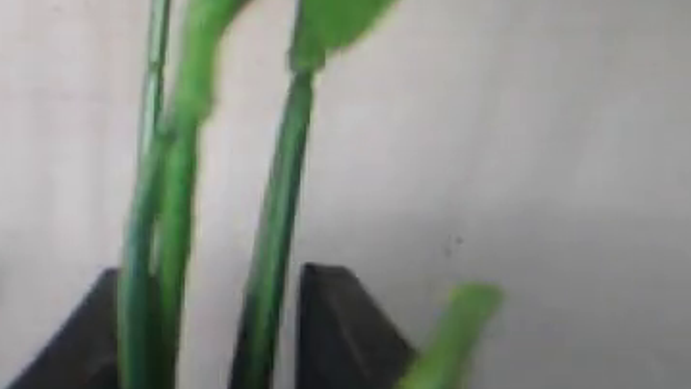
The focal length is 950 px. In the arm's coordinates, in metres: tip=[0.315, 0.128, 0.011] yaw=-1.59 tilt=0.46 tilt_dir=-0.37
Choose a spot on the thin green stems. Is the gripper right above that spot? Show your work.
Thin green stems: pixel (262, 241)
Where the gripper would land: (186, 294)
Offset right in the image ≈ 0.012 m
Offset up in the image ≈ 0.009 m
Image right, in the arm's axes = (cos(yaw), sin(yaw)) = (cos(-1.59), sin(-1.59)) = (-0.019, -1.000)
Image up, in the arm's axes = (-sin(yaw), cos(yaw)) = (1.000, -0.019)
Move = offset right * image right + offset up * image up = 0.012 * (-0.019, -1.000) + 0.009 * (1.000, -0.019) = (0.009, -0.012) m
Goal = tip + move = (0.315, 0.128) + (0.009, -0.012) = (0.324, 0.116) m
Distance to move = sqrt(0.009^2 + (-0.012)^2) = 0.015 m
Lined up (within 0.02 m)? 0.015 < 0.02, so yes
